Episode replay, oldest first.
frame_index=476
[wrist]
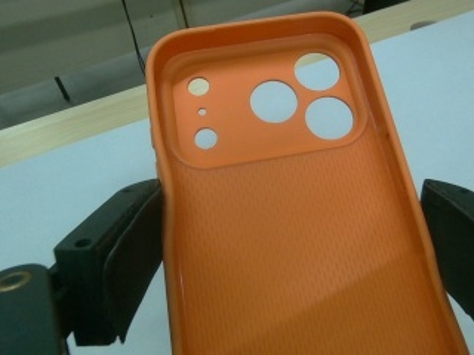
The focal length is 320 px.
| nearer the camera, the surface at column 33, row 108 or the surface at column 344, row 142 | The surface at column 344, row 142. |
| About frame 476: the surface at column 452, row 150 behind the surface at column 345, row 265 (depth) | 15.3 cm. |
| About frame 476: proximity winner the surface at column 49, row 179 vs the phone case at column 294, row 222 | The phone case at column 294, row 222. |
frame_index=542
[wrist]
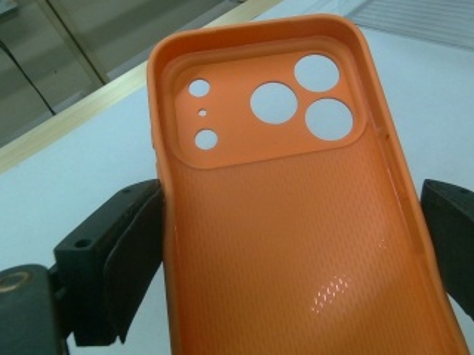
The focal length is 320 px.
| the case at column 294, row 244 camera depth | 8.6 cm. |
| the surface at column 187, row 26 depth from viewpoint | 153.3 cm. |
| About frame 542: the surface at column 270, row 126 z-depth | 9.7 cm. |
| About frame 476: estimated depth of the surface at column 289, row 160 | 9.3 cm. |
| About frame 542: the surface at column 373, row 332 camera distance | 7.7 cm. |
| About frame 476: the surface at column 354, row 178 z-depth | 8.8 cm. |
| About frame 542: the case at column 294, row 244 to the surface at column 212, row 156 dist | 3.5 cm. |
